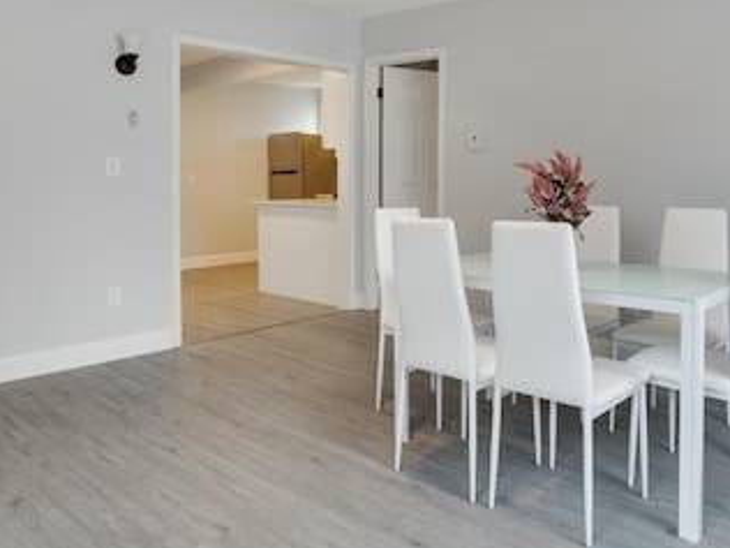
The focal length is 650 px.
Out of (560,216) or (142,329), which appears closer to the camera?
(560,216)

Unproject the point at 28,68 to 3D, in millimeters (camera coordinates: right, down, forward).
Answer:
(-1855, -1186, 3927)

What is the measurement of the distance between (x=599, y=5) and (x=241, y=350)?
3211 millimetres

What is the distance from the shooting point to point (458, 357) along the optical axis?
2440mm

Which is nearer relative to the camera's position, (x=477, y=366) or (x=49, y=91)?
(x=477, y=366)

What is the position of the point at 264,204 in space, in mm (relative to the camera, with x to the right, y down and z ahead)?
(-951, -722, 6715)

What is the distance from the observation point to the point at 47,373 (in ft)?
13.8

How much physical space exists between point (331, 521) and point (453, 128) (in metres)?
3.24

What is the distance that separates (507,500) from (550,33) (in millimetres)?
3023

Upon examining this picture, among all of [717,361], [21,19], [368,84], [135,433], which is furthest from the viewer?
[368,84]

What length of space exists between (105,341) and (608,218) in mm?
3126

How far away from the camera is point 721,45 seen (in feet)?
10.6

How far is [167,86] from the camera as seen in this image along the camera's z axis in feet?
14.5

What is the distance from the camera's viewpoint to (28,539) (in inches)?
93.5

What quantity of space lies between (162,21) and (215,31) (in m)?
0.36

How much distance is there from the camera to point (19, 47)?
3.88 m

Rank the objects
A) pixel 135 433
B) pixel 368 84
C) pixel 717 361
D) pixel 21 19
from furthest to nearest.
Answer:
pixel 368 84 → pixel 21 19 → pixel 135 433 → pixel 717 361

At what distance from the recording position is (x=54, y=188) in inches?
162

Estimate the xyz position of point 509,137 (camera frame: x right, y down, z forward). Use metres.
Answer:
(1.03, -0.97, 4.44)

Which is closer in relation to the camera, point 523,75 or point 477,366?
point 477,366

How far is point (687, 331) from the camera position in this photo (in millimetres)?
1998

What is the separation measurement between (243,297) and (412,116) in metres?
2.34

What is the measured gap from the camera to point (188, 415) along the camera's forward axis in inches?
134
